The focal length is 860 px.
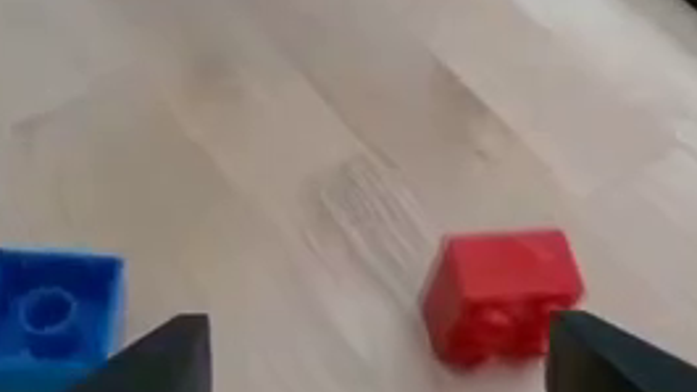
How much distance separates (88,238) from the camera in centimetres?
23.7

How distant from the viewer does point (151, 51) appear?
0.940ft

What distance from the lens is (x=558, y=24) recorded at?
32.5 centimetres

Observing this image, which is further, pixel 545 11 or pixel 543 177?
pixel 545 11

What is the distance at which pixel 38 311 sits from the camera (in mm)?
201

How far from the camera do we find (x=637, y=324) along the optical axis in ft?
0.81

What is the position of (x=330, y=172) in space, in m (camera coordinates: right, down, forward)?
(-0.006, -0.007, 0.264)

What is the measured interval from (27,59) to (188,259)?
96mm

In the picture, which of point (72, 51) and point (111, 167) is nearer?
point (111, 167)

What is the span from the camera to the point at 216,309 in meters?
0.23

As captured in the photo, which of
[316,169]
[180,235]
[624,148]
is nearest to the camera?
[180,235]

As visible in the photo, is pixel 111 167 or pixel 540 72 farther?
pixel 540 72

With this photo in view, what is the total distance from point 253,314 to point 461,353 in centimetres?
5.6

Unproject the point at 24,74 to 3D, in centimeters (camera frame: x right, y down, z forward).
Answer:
(-10.6, -3.9, 27.2)

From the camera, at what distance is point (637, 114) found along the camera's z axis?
0.983 ft

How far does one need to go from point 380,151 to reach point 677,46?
132 mm

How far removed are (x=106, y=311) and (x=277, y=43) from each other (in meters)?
0.13

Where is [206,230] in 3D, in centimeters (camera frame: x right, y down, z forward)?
(-4.1, 1.0, 24.4)

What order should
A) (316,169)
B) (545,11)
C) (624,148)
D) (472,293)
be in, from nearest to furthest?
1. (472,293)
2. (316,169)
3. (624,148)
4. (545,11)

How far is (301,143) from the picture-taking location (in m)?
0.27

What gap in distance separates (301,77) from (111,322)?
0.396ft

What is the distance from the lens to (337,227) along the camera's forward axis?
25.2 cm

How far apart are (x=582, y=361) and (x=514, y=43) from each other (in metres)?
0.23
